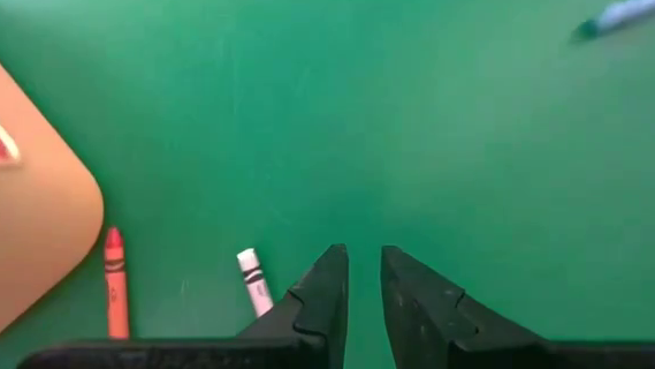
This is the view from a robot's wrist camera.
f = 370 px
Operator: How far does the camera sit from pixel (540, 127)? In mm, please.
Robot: 175
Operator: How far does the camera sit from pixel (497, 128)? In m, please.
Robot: 0.177
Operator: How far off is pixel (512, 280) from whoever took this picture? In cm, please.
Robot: 17.5
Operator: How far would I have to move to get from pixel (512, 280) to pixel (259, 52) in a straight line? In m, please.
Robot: 0.164
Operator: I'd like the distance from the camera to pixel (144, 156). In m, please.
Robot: 0.186
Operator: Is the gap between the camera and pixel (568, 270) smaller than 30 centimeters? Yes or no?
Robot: Yes.
